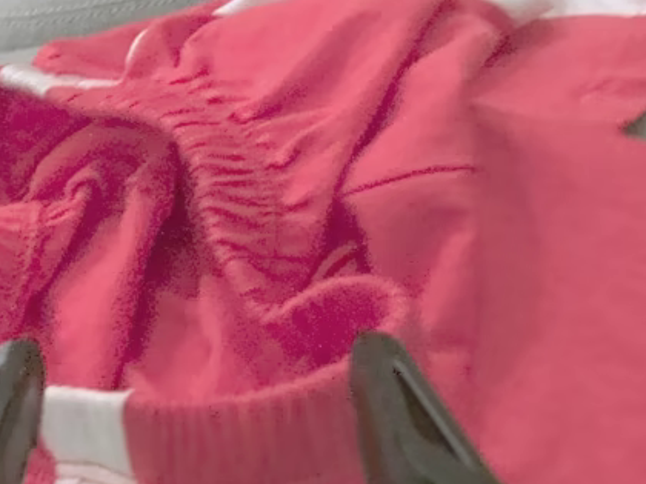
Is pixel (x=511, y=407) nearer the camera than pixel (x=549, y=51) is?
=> yep
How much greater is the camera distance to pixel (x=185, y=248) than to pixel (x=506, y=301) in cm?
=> Close to 3.2 centimeters.
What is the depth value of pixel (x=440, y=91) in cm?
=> Maybe 17.4 centimeters.
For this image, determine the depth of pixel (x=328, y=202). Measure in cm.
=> About 15.7 centimeters.
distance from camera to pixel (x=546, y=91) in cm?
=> Pixel (x=546, y=91) sits about 23.3 centimeters away.
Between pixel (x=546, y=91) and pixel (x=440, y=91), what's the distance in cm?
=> About 7.1 centimeters.
